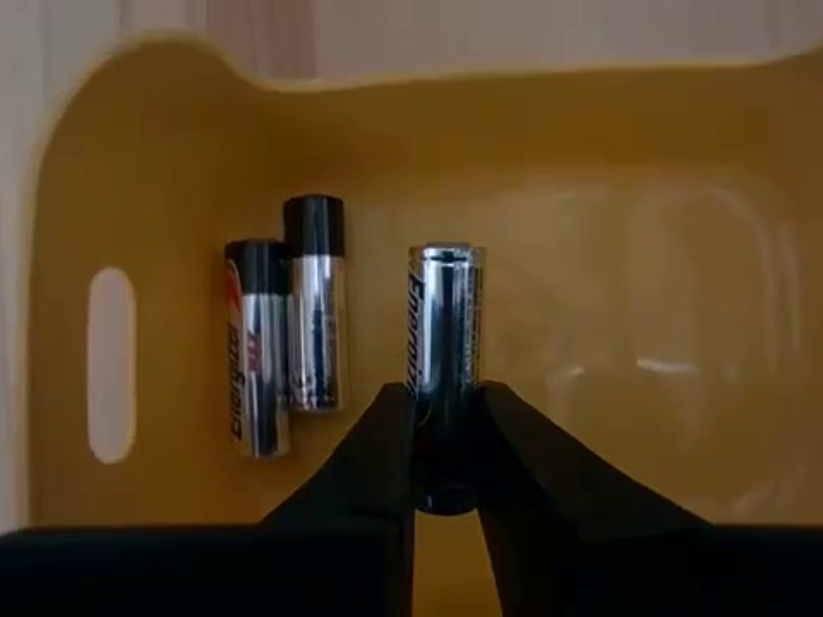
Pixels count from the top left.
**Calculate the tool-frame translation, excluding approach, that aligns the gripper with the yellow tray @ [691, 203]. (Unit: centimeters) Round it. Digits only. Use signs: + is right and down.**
6, -4

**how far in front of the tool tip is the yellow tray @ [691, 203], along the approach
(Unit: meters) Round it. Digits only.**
0.03

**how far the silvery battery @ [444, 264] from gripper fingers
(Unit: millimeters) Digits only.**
30

